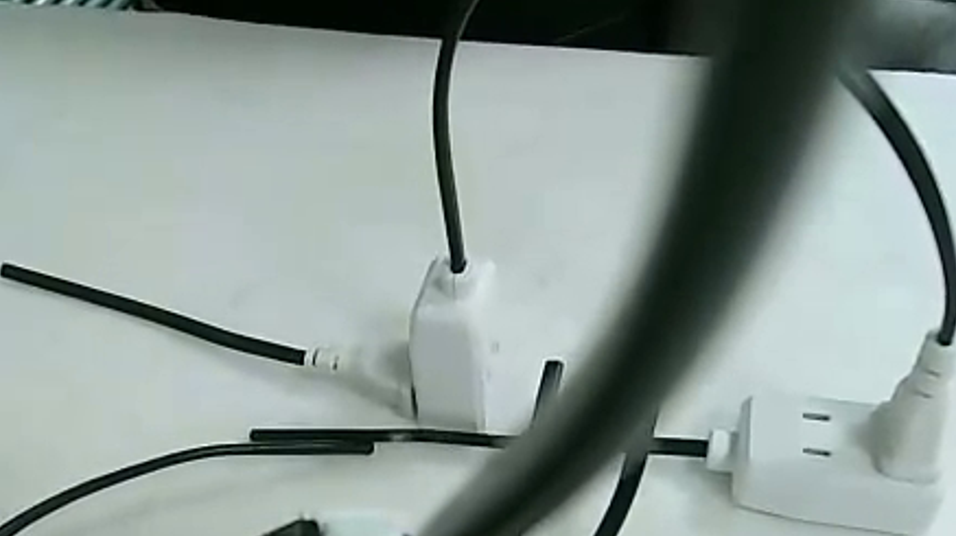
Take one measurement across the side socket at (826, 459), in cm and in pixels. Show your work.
Physical size ~ 3.2 cm
Opposite edges: (818, 523), (834, 402)
Size in pixels = sqrt((834 - 818)**2 + (523 - 402)**2) = 122 px
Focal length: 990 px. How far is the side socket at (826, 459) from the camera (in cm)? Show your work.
Depth = focal length * physical size / size in pixels = 990 * 3.2 / 122 = 26.0 cm
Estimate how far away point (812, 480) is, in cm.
25.3
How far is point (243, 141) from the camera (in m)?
0.404
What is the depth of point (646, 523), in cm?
26.8
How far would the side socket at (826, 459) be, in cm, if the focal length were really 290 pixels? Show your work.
Depth = focal length * physical size / size in pixels = 290 * 3.2 / 122 = 7.6 cm
